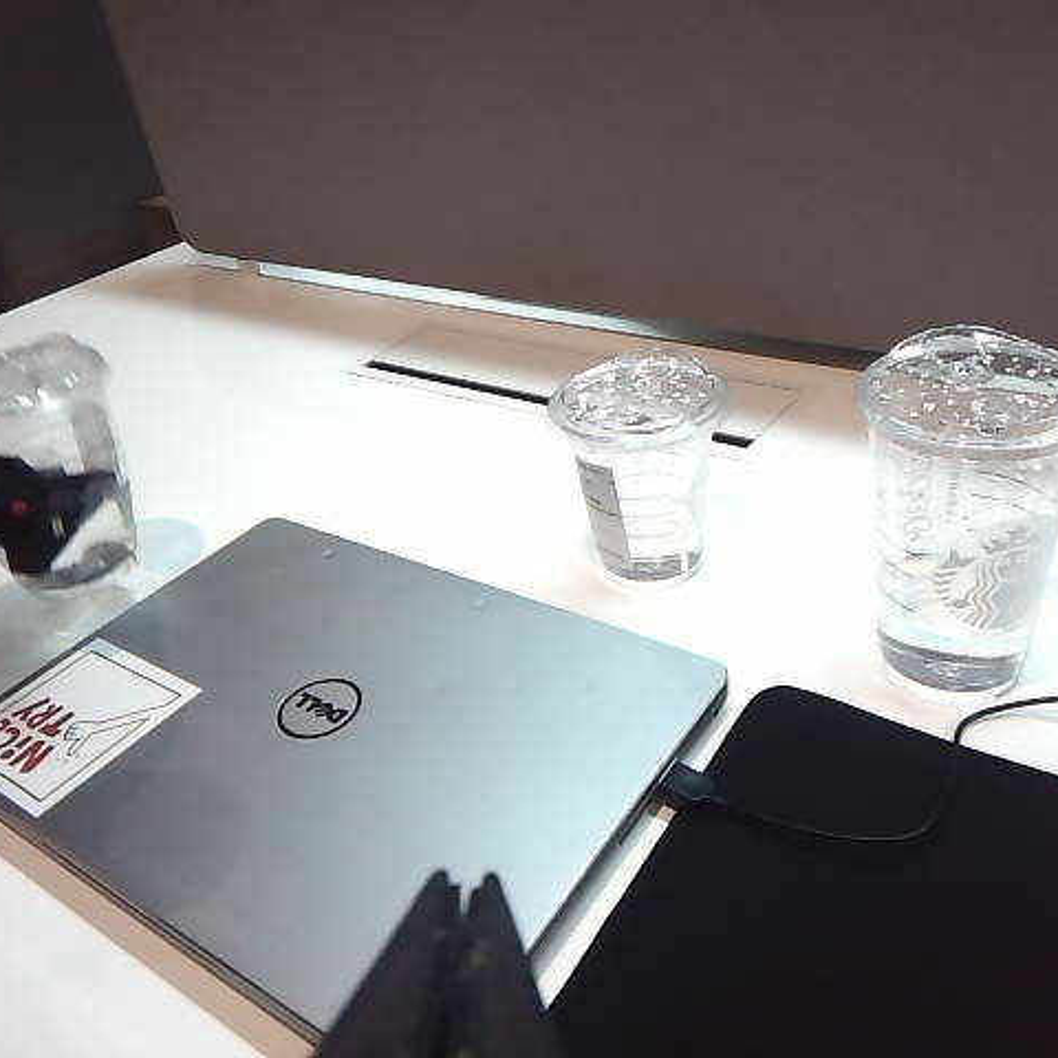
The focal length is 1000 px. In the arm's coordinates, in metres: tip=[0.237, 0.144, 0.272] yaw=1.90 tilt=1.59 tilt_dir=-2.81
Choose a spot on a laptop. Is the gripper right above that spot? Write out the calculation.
Laptop: at (355, 739)
Going straight down, the gripper lands: below the picture
Gap right in the picture ≈ -0.113 m
Gap up in the picture ≈ 0.281 m
Picture right, in the arm's axes = (cos(yaw), sin(yaw)) = (cos(1.90), sin(1.90)) = (-0.323, 0.946)
Picture up, in the arm's axes = (-sin(yaw), cos(yaw)) = (-0.946, -0.323)
Move = gap right × picture right + gap up × picture up = -0.113 × (-0.323, 0.946) + 0.281 × (-0.946, -0.323) = (-0.229, -0.198) m
New position = tip + move = (0.237, 0.144) + (-0.229, -0.198) = (0.008, -0.054) m
Distance to move = √((-0.229)² + (-0.198)²) = 0.303 m
Lined up (within 0.02 m)? 0.303 ≥ 0.02, so no
